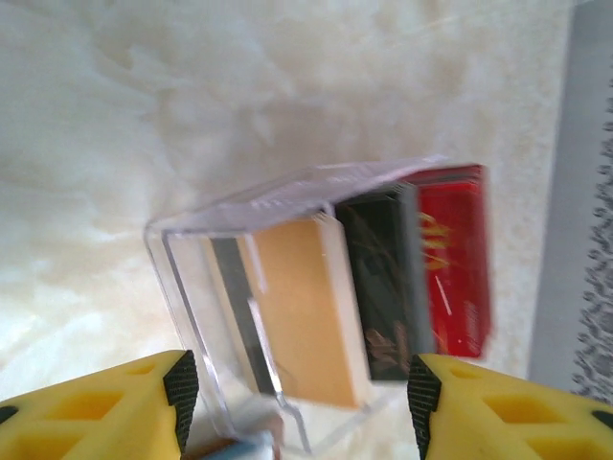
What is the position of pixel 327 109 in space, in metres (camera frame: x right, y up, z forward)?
(0.015, 0.067, 0.206)

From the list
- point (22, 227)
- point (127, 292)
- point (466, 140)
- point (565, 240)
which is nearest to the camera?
point (22, 227)

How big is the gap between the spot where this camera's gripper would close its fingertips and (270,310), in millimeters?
62

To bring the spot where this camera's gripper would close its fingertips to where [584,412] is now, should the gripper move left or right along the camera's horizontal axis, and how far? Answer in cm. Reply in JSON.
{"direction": "right", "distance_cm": 4.7}

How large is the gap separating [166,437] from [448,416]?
0.06m

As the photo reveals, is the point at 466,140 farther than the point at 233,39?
Yes

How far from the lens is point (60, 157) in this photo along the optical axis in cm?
12.5

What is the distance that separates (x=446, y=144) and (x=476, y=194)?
15.8 cm

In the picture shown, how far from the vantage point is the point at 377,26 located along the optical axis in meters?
0.23

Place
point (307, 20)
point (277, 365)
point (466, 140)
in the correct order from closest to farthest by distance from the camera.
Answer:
point (277, 365)
point (307, 20)
point (466, 140)

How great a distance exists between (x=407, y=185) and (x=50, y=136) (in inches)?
5.00

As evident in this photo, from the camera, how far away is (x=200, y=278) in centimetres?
16.4

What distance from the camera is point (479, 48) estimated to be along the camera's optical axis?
32.0 centimetres

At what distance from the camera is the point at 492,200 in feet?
1.22

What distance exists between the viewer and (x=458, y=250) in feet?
0.54

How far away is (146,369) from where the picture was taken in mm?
80

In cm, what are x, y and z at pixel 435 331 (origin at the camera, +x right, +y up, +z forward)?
(6.5, -4.7, 18.2)

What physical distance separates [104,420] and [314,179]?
0.14 m

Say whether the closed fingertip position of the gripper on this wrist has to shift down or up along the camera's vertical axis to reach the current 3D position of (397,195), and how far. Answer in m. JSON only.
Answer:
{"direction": "up", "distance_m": 0.049}

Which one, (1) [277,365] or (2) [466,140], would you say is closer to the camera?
(1) [277,365]

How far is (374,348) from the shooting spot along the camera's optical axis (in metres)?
0.17

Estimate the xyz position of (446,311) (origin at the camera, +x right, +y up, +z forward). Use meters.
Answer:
(0.069, -0.037, 0.177)

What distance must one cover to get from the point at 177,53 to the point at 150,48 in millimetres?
11

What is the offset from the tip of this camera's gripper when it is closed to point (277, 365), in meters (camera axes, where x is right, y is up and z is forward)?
(-0.011, -0.024, 0.071)

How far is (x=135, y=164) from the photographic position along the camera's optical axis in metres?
0.14

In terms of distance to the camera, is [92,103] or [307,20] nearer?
[92,103]

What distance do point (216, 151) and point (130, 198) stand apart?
0.138 ft
